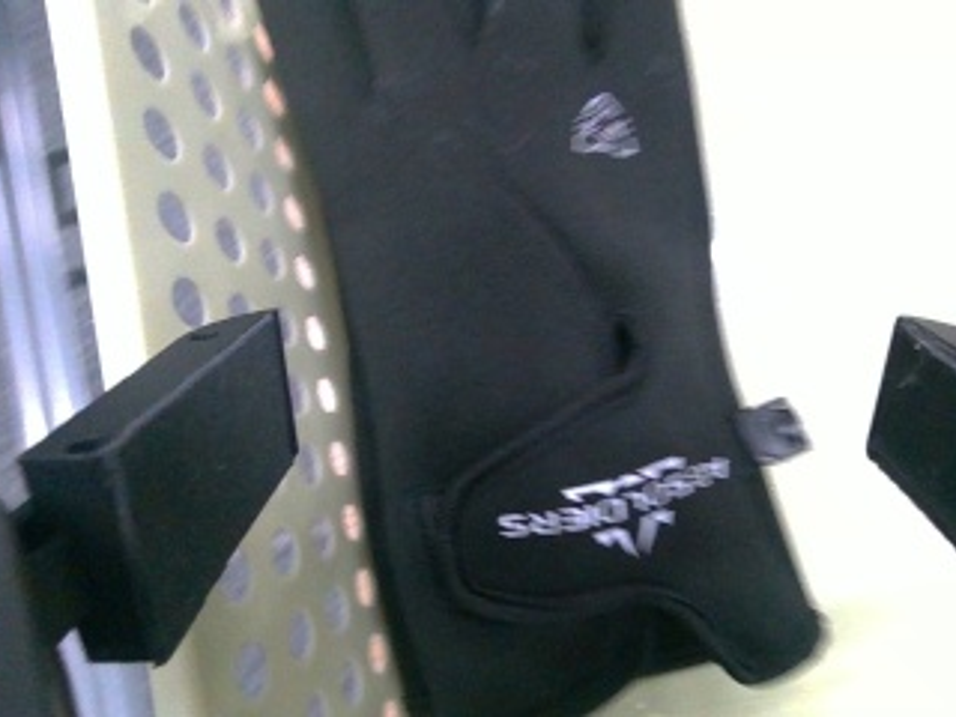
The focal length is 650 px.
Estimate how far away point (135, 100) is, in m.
0.107
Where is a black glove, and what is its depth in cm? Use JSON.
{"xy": [575, 524], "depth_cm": 12.9}
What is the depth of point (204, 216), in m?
0.120
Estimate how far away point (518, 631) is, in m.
0.133
